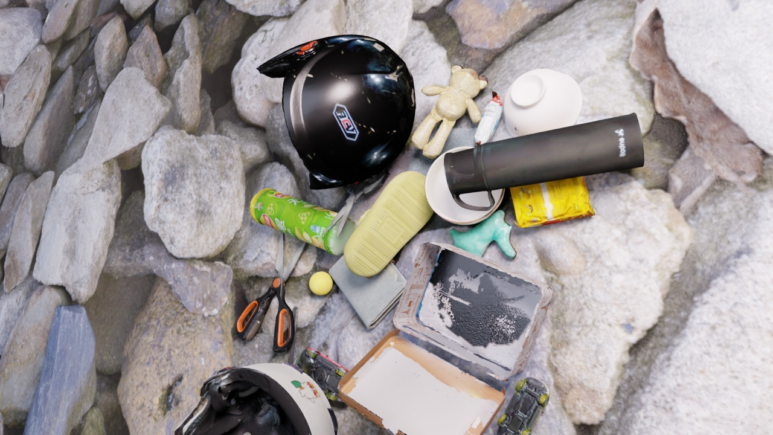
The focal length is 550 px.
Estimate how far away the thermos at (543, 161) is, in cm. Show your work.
Edge pixels: (448, 187), (642, 137)
Physical span across the line of sight ≈ 26.3 cm
Span in the image = sqrt((642 - 448)^2 + (187 - 137)^2) = 200 px
Depth = focal length * physical span / span in the image = 550 * 26.3 / 200 = 72.3 cm
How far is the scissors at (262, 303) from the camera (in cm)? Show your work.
Edge pixels: (283, 233), (239, 337)
Physical span across the line of sight ≈ 20.6 cm
Span in the image = sqrt((283 - 239)^2 + (337 - 233)^2) = 113 px
Depth = focal length * physical span / span in the image = 550 * 20.6 / 113 = 100.3 cm
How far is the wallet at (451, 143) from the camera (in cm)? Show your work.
Edge pixels: (408, 165), (474, 135)
Physical span across the line of sight ≈ 11.7 cm
Span in the image = sqrt((474 - 408)^2 + (165 - 135)^2) = 72 px
Depth = focal length * physical span / span in the image = 550 * 11.7 / 72 = 89.4 cm
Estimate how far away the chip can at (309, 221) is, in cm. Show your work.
Edge pixels: (251, 198), (348, 239)
Physical span across the line of sight ≈ 18.8 cm
Span in the image = sqrt((348 - 251)^2 + (239 - 198)^2) = 105 px
Depth = focal length * physical span / span in the image = 550 * 18.8 / 105 = 98.5 cm
